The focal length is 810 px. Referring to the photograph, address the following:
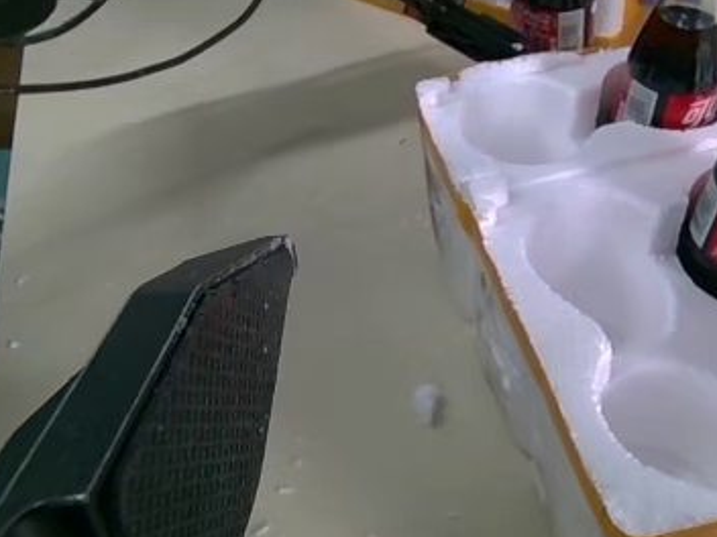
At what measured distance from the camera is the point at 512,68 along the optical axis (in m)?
0.410

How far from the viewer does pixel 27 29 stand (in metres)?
0.424

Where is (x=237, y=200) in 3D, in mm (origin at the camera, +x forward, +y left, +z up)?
(503, 73, 42)

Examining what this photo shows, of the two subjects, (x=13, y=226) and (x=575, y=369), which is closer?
(x=575, y=369)

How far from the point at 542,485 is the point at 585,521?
0.047 metres

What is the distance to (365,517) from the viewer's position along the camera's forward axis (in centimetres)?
36.1

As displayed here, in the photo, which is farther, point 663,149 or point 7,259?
point 7,259

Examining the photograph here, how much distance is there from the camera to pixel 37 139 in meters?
0.564

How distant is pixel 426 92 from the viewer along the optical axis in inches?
15.82

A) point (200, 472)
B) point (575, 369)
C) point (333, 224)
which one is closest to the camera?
point (200, 472)

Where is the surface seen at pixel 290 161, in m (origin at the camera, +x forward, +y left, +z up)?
(0.523, 0.042, 0.069)

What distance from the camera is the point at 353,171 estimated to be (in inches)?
20.12

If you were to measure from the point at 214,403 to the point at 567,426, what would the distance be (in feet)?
0.727

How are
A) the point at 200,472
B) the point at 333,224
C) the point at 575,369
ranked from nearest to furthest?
the point at 200,472
the point at 575,369
the point at 333,224

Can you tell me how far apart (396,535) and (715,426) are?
143 millimetres

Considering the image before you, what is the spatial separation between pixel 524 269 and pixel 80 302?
0.259 meters

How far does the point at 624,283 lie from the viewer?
1.136 ft

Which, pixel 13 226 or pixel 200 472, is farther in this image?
pixel 13 226

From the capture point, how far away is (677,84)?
1.213 feet

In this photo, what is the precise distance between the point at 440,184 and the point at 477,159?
2.5cm

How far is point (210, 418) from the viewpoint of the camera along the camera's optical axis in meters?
0.077

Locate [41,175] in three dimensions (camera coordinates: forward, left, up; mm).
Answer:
(537, 201, 60)
